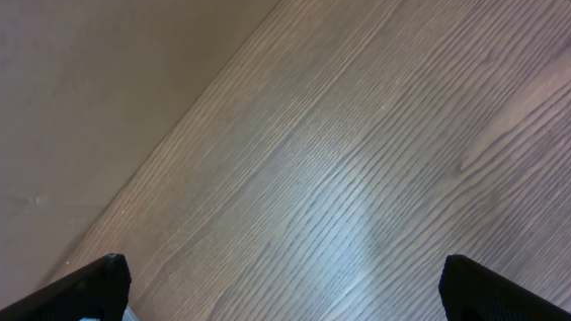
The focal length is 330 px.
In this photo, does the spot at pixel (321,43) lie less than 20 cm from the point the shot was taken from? No
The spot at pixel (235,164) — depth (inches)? 20.2
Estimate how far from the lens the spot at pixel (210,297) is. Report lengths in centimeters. 48.7
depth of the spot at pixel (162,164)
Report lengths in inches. 21.7
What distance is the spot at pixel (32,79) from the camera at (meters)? 0.337
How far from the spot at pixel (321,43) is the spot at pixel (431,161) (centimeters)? 24.2
